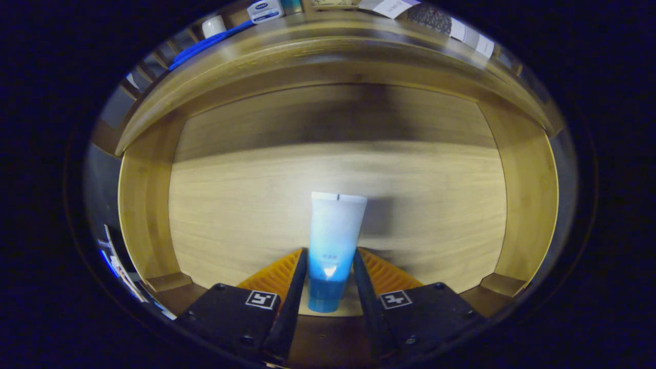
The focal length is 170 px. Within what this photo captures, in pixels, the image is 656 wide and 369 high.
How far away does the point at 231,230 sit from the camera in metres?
0.138

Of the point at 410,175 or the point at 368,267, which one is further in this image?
the point at 410,175

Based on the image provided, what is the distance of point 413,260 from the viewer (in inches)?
4.88

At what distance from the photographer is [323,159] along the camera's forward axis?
0.471 feet

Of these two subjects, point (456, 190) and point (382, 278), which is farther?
point (456, 190)

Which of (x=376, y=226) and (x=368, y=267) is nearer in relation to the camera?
(x=368, y=267)

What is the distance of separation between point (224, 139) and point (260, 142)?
0.054m

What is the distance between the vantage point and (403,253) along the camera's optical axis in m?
0.126

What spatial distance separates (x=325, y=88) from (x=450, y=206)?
0.196 metres

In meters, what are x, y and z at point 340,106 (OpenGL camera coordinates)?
(0.008, 0.095, -0.151)

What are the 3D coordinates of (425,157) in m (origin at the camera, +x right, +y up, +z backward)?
(0.089, 0.033, -0.138)

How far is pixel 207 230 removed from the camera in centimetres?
14.0

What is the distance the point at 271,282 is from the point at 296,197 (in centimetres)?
8.3

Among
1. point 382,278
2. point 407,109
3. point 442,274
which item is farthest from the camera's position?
point 407,109

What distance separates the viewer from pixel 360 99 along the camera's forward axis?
152mm

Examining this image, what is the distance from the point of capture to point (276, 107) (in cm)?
15.6

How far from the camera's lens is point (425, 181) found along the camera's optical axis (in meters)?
0.135

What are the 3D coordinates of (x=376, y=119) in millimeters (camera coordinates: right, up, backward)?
(44, 77, -147)

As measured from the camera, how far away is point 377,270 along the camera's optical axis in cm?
10.0

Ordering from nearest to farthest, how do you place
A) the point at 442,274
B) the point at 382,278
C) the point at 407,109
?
the point at 382,278 → the point at 442,274 → the point at 407,109

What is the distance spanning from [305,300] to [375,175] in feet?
0.519

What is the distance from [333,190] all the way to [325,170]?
21mm
